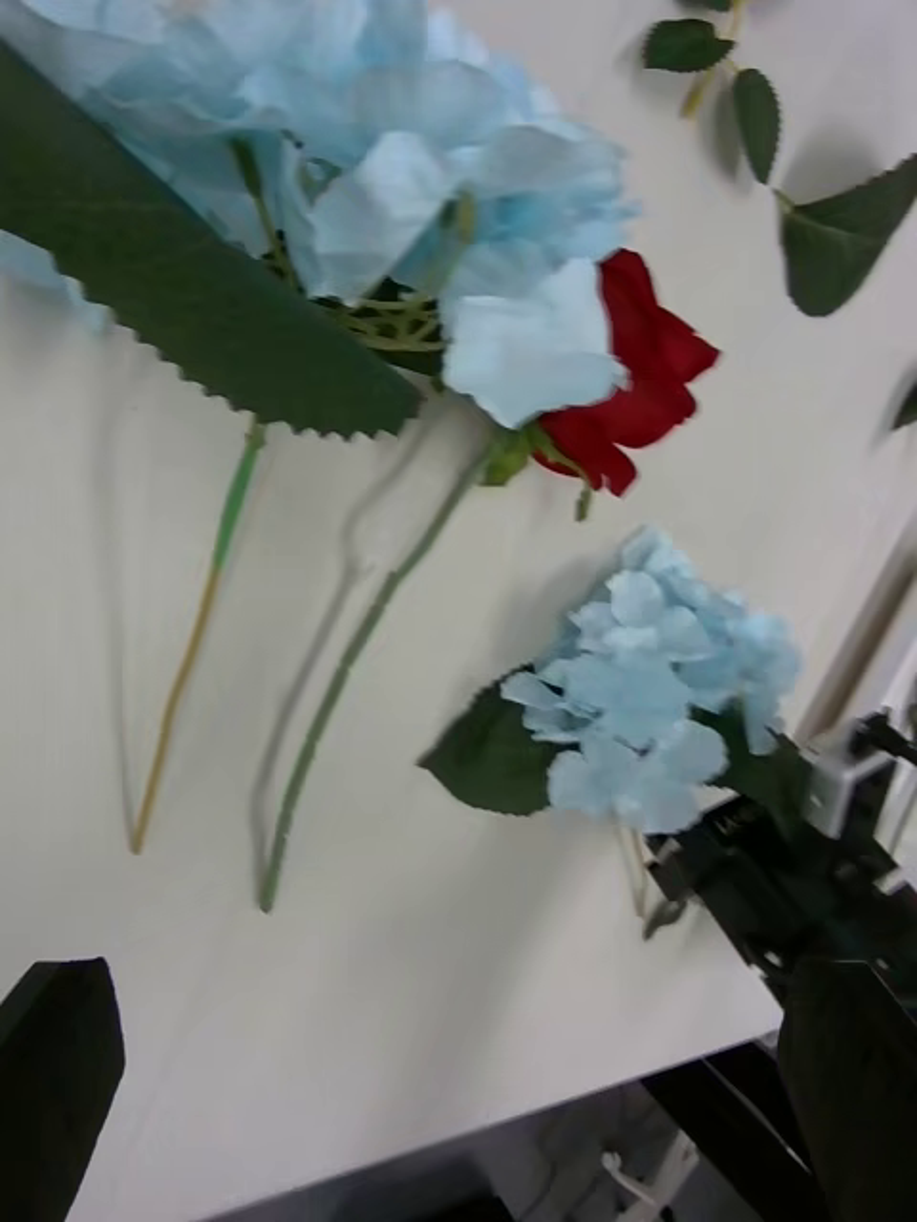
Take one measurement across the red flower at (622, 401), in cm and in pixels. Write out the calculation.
Actual span ≈ 6.4 cm
Edge pixels: (590, 479), (661, 308)
Span in pixels = √((661 − 590)² + (479 − 308)²) = 185 px
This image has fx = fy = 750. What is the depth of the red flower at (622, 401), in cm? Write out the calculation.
Depth = focal length × actual span / span in pixels = 750 × 6.4 / 185 = 25.9 cm
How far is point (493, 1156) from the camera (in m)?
2.228
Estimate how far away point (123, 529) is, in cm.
24.4
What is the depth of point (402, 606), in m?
0.321
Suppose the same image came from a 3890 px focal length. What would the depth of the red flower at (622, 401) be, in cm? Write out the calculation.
Depth = focal length × actual span / span in pixels = 3890 × 6.4 / 185 = 134.6 cm
